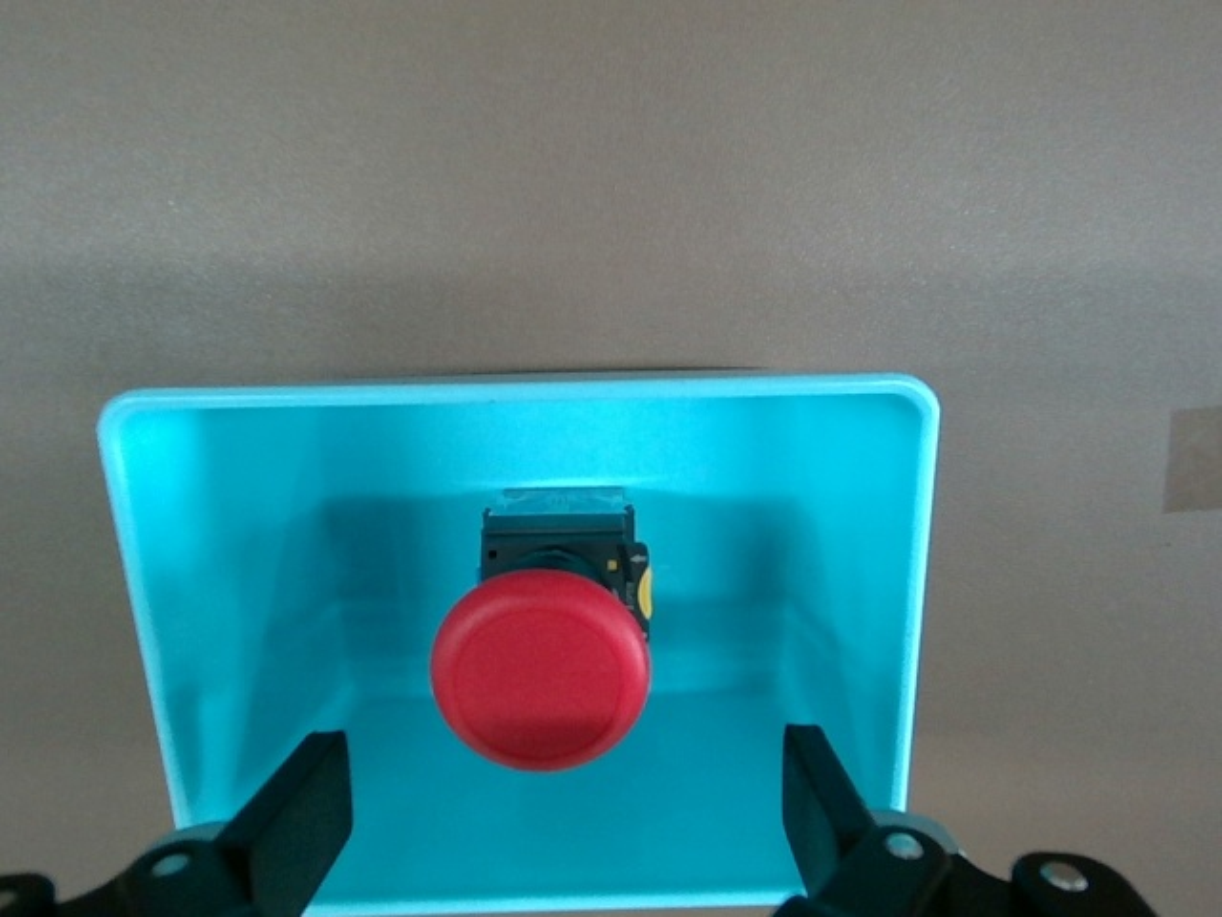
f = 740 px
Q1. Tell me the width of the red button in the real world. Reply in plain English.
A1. Just about 3.7 cm.

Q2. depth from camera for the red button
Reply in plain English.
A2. Somewhere near 12.5 cm.

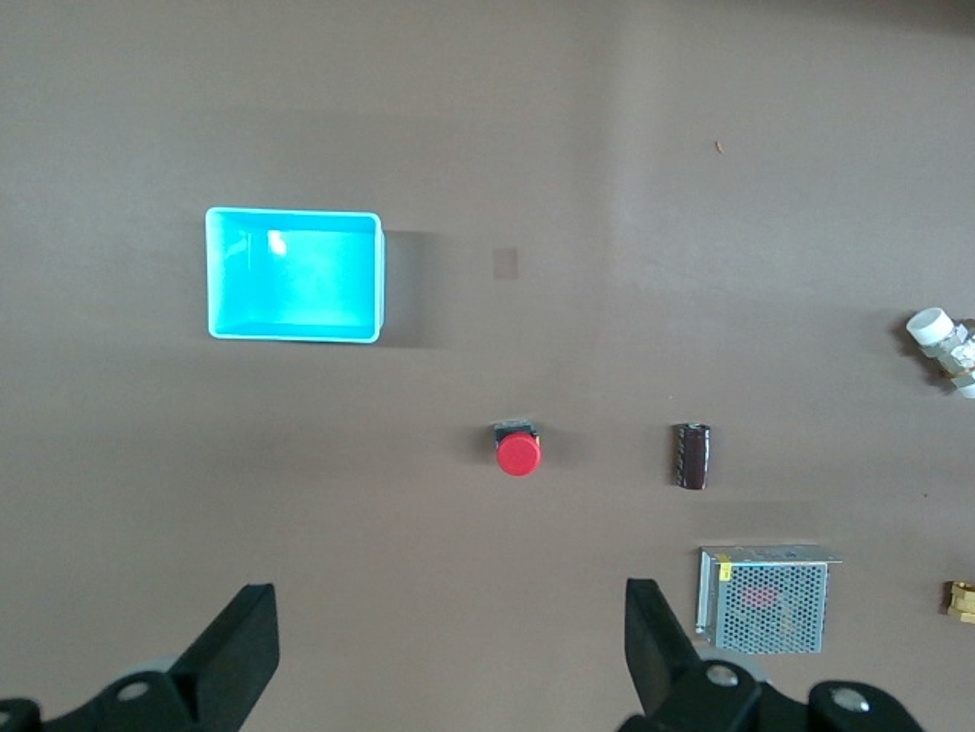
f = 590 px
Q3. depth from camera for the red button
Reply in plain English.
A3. Somewhere near 51.7 cm.

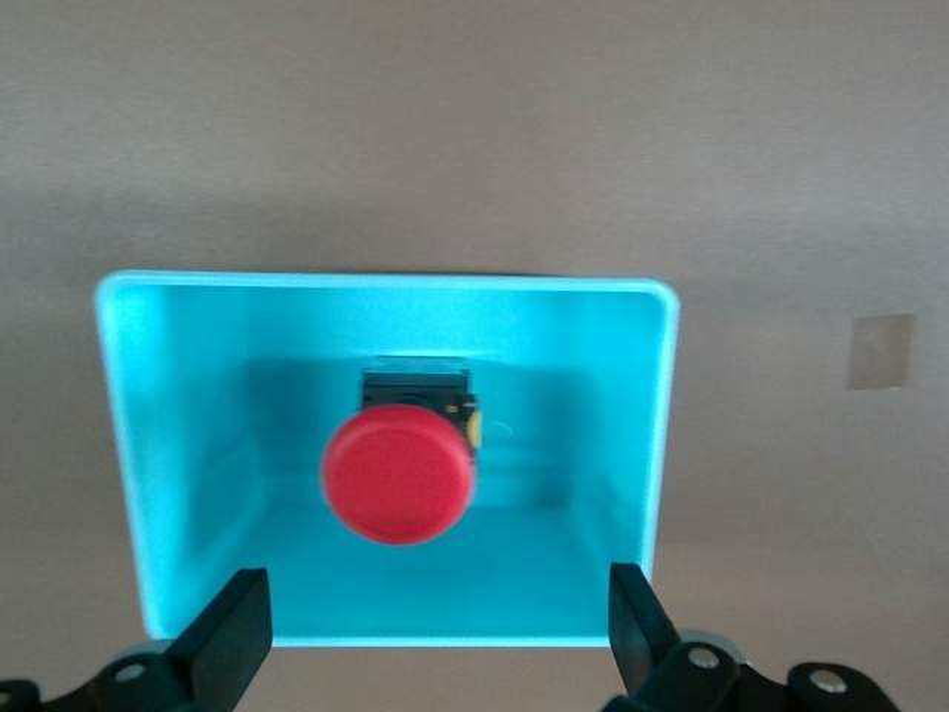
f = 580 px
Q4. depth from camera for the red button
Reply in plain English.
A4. Somewhere near 14.2 cm.

